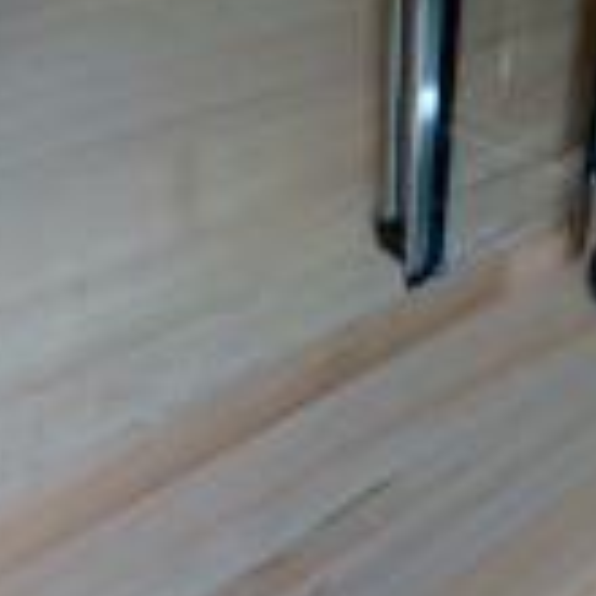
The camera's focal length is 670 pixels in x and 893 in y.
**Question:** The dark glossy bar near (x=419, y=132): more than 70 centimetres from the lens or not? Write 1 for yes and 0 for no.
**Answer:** 0

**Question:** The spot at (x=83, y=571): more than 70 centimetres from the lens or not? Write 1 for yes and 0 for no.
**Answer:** 0

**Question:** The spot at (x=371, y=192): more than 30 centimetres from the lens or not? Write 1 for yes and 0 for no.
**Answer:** 1

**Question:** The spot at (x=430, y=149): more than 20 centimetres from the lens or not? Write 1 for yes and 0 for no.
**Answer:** 1

